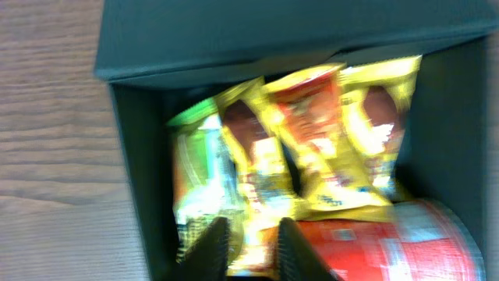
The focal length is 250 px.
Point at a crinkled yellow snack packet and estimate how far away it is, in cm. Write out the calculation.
Pixel: (304, 94)
Opposite edges: (298, 72), (348, 217)
Span in the image = √((348 − 298)² + (217 − 72)²) = 153 px
Real span ≈ 10.2 cm
Depth = focal length × real span / span in the image = 250 × 10.2 / 153 = 16.7 cm
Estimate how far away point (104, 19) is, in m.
0.128
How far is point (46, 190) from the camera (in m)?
0.215
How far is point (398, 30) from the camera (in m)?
0.120
